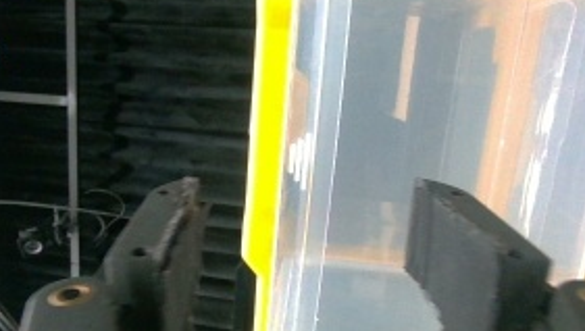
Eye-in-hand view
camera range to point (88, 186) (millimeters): 2176
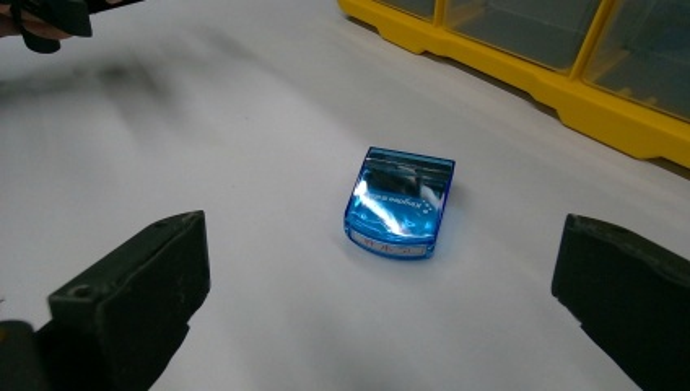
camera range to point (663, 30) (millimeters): 184
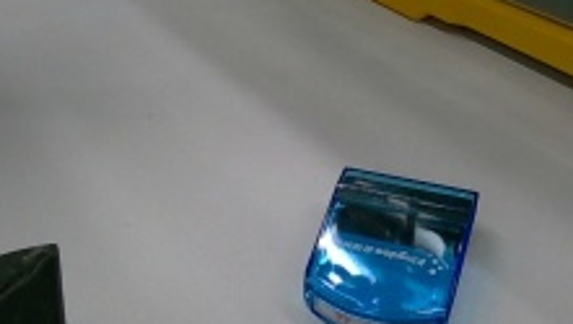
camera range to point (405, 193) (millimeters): 199
